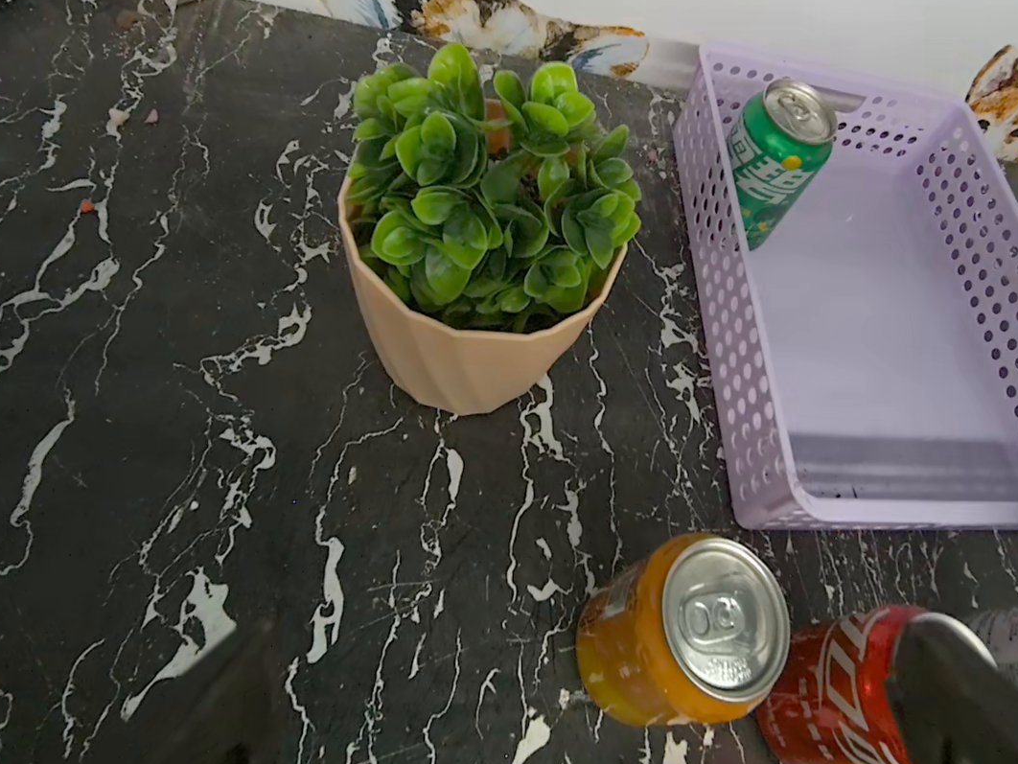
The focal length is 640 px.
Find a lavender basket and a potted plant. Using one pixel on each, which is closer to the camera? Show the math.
Lavender basket: at (906, 375), depth ≈ 48.7 cm
Potted plant: at (491, 196), depth ≈ 27.7 cm
Depths: 27.7 < 48.7
Closer to the camera: potted plant
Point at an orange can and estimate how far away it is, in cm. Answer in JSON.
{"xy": [682, 631], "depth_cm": 24.6}
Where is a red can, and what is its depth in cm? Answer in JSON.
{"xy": [822, 715], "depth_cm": 28.6}
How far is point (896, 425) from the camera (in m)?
0.462
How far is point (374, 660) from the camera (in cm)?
30.8
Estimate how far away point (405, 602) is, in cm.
32.4
